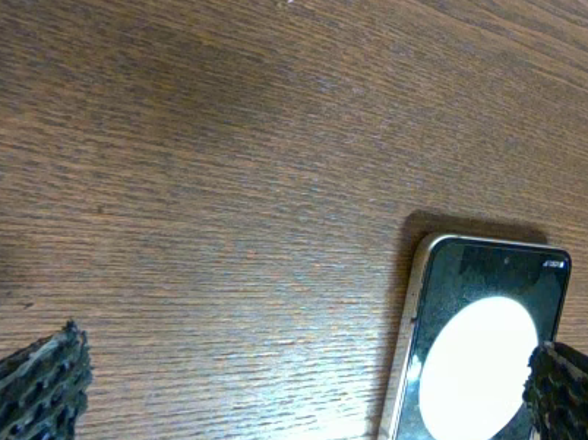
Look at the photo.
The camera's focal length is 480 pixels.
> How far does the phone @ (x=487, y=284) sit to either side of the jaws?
right by 60 mm
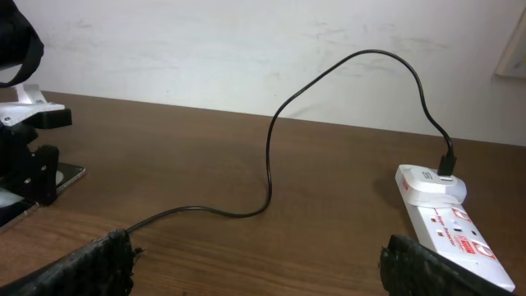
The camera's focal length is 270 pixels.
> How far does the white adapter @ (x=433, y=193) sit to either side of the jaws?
right by 209 mm
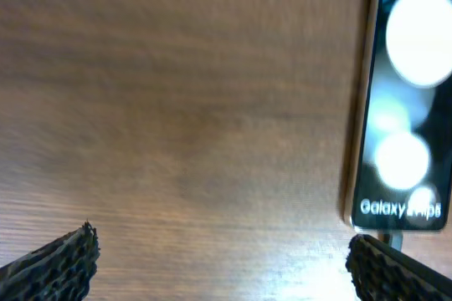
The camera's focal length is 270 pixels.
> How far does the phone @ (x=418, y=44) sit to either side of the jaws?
right by 113 mm
